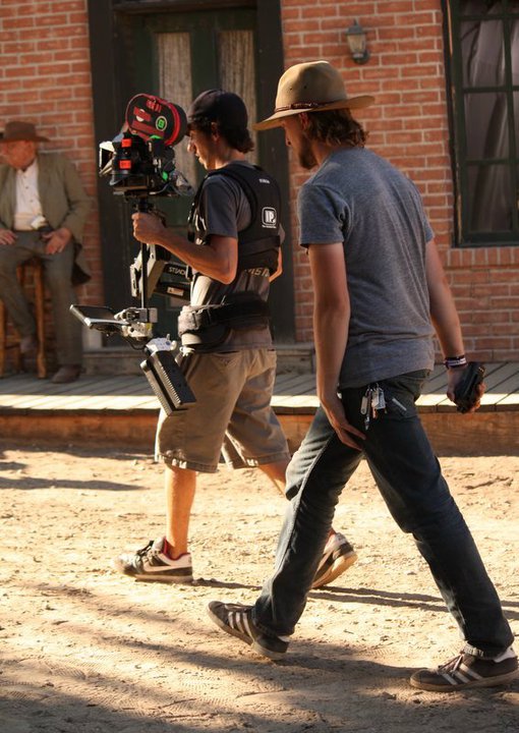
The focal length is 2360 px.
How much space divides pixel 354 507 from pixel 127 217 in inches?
223

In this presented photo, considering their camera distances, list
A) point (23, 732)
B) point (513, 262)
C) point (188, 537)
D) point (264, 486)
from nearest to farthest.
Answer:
1. point (23, 732)
2. point (188, 537)
3. point (264, 486)
4. point (513, 262)

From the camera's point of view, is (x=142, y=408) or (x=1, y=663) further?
(x=142, y=408)

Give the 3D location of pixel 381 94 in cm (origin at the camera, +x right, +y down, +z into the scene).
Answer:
(83, -187, 1618)

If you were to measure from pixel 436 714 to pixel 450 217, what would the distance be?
9708 mm

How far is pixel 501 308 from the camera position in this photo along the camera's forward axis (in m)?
16.1

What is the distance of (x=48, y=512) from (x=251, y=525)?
120cm

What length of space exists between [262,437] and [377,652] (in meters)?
1.74

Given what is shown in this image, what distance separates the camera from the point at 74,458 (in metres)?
14.2

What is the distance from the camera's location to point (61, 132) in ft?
56.0

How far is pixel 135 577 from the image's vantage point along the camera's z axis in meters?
9.52

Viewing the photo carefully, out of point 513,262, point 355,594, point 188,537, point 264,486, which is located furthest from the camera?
point 513,262

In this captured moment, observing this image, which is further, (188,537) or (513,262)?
(513,262)

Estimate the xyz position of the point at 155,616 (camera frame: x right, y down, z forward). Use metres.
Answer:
(-0.38, 0.92, 8.68)

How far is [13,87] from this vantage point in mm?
17205

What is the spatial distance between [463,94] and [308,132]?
9246 mm

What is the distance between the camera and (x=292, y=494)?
295 inches

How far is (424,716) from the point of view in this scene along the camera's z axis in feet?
22.2

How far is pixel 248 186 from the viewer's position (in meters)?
8.83

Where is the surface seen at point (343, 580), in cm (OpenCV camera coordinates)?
(34, 86, 947)

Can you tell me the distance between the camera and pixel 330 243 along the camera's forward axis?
678cm

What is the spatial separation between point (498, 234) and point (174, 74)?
2663 mm

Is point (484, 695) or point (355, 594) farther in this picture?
point (355, 594)
